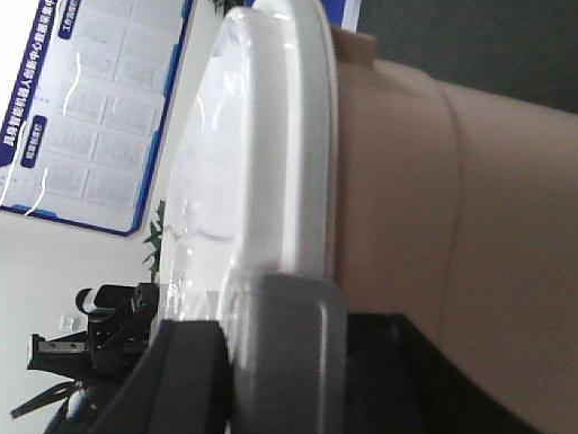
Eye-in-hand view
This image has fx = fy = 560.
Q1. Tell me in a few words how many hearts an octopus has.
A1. Three hearts

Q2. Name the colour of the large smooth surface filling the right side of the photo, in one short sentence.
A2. It is a pinkish brown.

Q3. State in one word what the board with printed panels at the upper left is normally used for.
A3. Information

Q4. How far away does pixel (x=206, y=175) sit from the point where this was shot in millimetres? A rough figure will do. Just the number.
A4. 163

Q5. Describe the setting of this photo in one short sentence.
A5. It is an indoor room with a pale wall.

